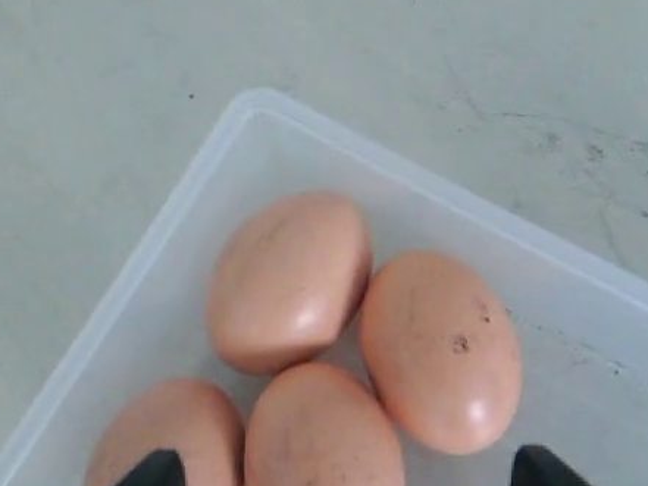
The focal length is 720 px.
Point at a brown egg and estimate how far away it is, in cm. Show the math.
Location: (325, 467)
Endpoints: (246, 474), (403, 474)
Apparent size = 403 − 246 = 157 px
Actual size ≈ 4.0 cm
Distance from the camera = focal length × actual size ÷ apparent size = 720 × 4.0 ÷ 157 = 18.3 cm
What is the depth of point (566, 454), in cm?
22.1
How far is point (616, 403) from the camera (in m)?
0.22
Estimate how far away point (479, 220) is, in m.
0.24
